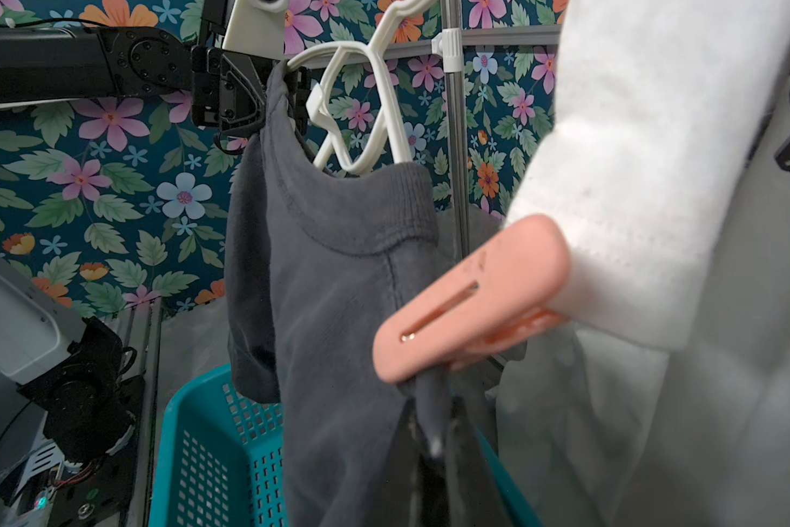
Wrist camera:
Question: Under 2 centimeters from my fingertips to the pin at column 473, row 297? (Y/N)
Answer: N.

